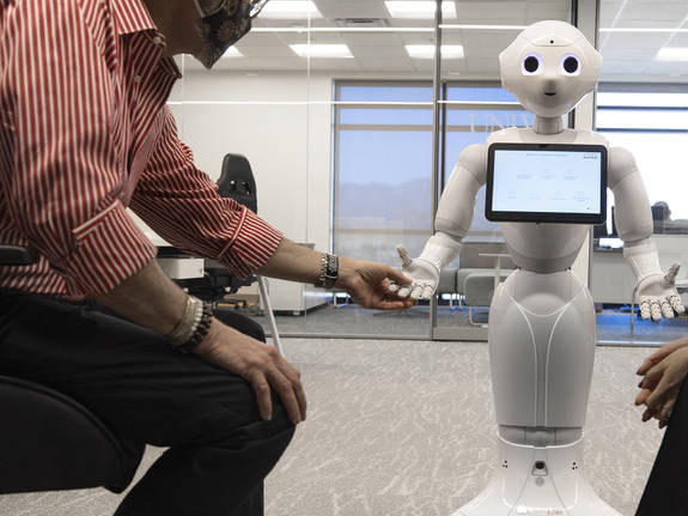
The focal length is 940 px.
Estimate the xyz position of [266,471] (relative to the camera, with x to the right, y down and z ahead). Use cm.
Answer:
(-10, 29, 126)

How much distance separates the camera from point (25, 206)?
43.0 inches

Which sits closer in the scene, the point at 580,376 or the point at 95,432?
the point at 95,432

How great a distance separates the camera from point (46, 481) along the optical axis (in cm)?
104

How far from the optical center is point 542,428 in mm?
2076

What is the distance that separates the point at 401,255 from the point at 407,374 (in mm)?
3126

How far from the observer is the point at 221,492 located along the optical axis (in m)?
1.21

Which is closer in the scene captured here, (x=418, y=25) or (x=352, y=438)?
(x=352, y=438)

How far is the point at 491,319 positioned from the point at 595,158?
1.44 feet

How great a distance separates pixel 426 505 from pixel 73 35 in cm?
181

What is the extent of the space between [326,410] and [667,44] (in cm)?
585

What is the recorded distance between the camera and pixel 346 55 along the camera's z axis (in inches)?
283

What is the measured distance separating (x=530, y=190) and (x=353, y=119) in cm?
533

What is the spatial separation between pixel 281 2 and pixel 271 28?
20 centimetres

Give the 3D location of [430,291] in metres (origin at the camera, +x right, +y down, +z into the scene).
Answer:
(0.19, 0.07, 2.01)

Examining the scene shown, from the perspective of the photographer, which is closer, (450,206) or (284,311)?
(450,206)

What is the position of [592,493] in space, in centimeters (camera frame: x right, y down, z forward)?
(56, 53, 205)

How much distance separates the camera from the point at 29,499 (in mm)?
2667

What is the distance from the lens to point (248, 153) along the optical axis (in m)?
7.22

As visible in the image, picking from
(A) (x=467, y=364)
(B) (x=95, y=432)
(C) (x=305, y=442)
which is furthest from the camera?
(A) (x=467, y=364)

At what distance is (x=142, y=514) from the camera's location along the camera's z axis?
3.95ft

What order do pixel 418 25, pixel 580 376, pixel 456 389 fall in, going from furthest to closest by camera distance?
pixel 418 25
pixel 456 389
pixel 580 376

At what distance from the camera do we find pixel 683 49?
27.7 ft
